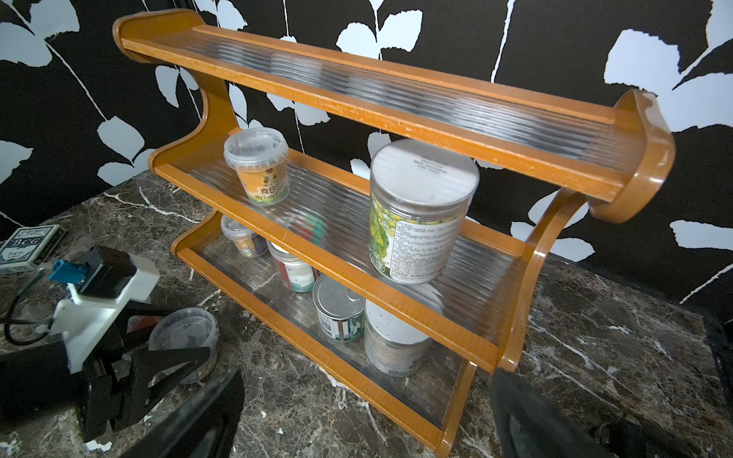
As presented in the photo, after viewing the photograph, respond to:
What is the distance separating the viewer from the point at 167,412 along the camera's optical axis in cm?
31.2

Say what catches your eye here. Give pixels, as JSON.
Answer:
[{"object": "clear lidded cup", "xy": [184, 337]}]

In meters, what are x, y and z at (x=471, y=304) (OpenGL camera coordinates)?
(0.101, -0.060, -0.240)

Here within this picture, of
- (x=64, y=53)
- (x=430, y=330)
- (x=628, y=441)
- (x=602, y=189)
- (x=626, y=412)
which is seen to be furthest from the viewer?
(x=64, y=53)

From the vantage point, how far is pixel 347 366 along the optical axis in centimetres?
33.0

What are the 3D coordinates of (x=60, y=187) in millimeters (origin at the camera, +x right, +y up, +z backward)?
(-662, 98, -560)

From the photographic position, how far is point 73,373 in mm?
212

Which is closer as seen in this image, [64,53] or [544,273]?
[544,273]

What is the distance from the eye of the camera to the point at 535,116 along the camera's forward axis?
0.183 meters

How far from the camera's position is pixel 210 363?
0.317 m

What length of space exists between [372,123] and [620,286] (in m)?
0.525

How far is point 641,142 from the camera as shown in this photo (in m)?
0.128

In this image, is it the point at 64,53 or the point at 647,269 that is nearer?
the point at 647,269

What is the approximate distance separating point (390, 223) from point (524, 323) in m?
0.130

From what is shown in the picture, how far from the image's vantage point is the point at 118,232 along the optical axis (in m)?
0.502

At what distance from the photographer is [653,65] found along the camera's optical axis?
0.303 m

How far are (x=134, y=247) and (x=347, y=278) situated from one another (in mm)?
470

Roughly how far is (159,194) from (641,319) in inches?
36.77
